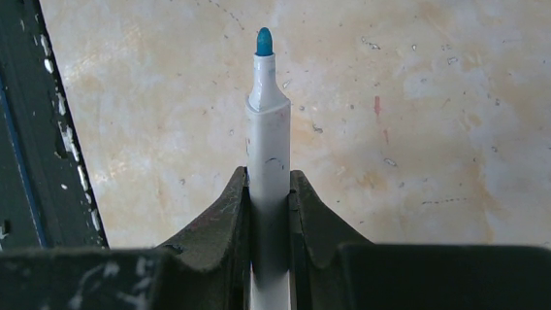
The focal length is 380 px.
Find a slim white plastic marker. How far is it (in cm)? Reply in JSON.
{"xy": [269, 106], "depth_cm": 10.1}
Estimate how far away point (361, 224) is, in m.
0.208
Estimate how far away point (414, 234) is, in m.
0.198
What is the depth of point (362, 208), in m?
0.207
